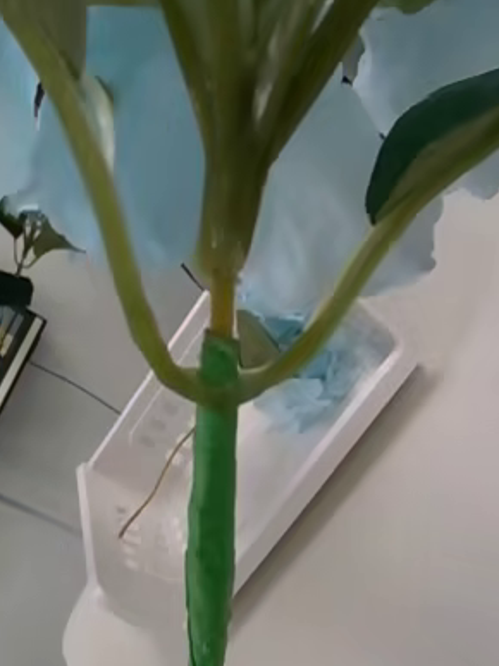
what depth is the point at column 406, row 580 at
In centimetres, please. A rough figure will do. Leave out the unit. 47
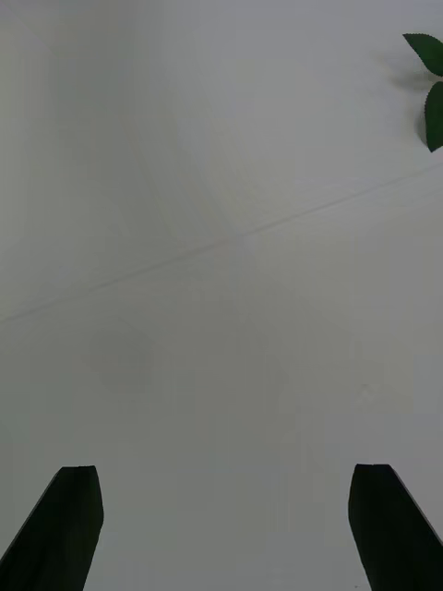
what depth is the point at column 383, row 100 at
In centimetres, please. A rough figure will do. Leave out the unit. 38
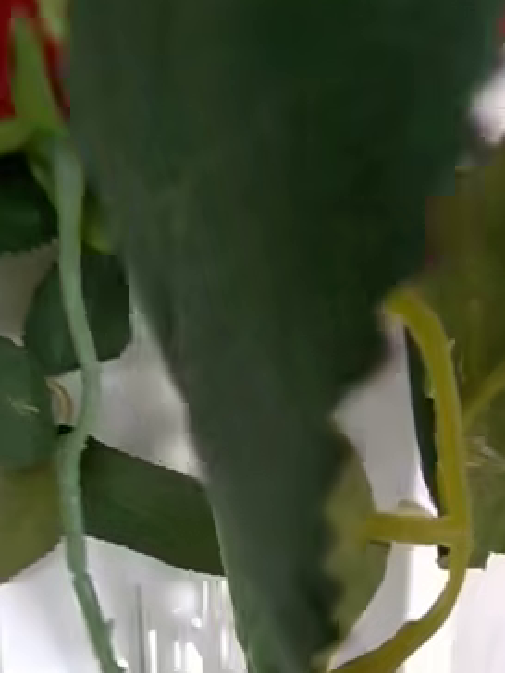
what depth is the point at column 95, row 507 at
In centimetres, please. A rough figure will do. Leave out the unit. 20
